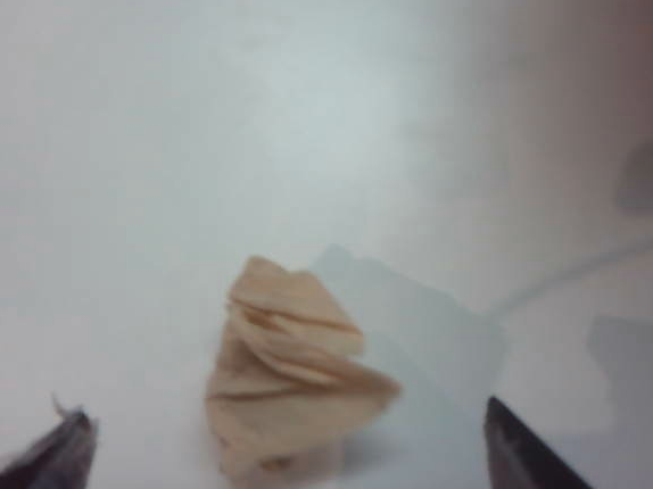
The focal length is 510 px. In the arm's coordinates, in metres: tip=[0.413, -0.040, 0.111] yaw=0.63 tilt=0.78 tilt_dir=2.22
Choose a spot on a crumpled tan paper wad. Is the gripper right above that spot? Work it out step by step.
Crumpled tan paper wad: pixel (294, 380)
Going straight down, the gripper lands at: (300, 408)
Error right in the image ≈ -0.002 m
Error up in the image ≈ 0.008 m
Image right, in the arm's axes = (cos(yaw), sin(yaw)) = (cos(0.63), sin(0.63)) = (0.808, 0.589)
Image up, in the arm's axes = (-sin(yaw), cos(yaw)) = (-0.589, 0.808)
Move = error right × image right + error up × image up = -0.002 × (0.808, 0.589) + 0.008 × (-0.589, 0.808) = (-0.006, 0.005) m
Goal = tip + move = (0.413, -0.040) + (-0.006, 0.005) = (0.407, -0.035) m
Distance to move = √((-0.006)² + 0.005²) = 0.008 m
Lined up (within 0.02 m)? 0.008 < 0.02, so yes
